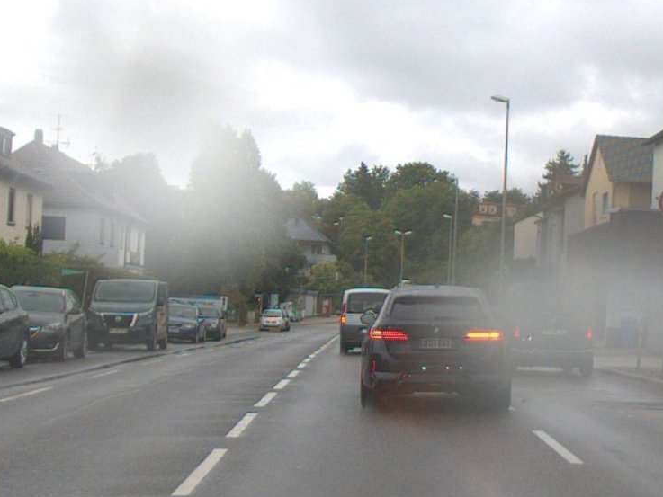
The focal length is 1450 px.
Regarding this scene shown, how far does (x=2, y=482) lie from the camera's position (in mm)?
10947

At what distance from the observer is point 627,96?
28.1m

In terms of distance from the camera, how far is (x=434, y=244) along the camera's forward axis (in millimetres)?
17155

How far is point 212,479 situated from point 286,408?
22.1 feet

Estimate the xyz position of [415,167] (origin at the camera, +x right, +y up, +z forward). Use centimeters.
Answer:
(99, 91, 1713)

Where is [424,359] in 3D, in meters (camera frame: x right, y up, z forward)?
(1.10, -1.26, 17.10)

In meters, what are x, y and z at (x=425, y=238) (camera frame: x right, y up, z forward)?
(1.12, 0.11, 17.15)

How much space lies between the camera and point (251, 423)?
15.5m

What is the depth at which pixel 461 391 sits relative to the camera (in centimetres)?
1713

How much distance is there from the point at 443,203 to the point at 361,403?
3063 millimetres

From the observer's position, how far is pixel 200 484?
1081 cm

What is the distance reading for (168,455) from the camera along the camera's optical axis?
12629mm

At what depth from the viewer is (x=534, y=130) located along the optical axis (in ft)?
93.2

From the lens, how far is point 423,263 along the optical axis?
1722 cm
